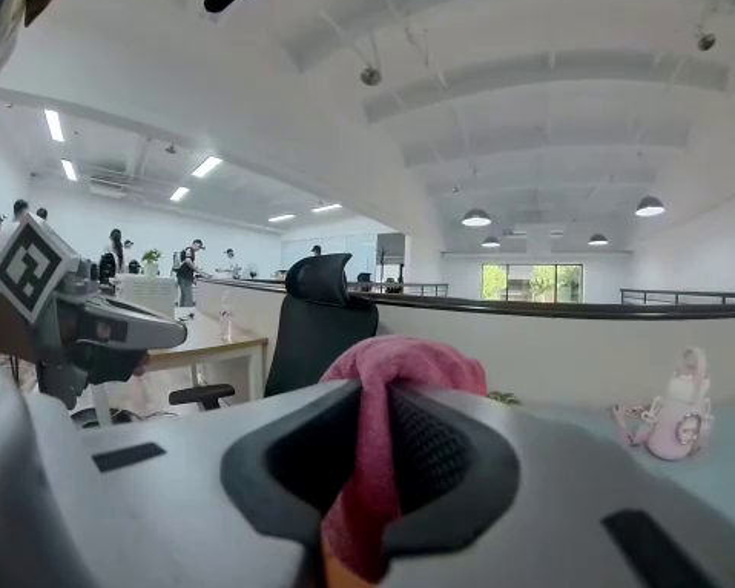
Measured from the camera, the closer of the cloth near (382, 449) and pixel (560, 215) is the cloth near (382, 449).
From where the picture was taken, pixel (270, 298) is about 1.10 m away.
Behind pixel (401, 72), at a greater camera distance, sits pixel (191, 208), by 2.33 m.
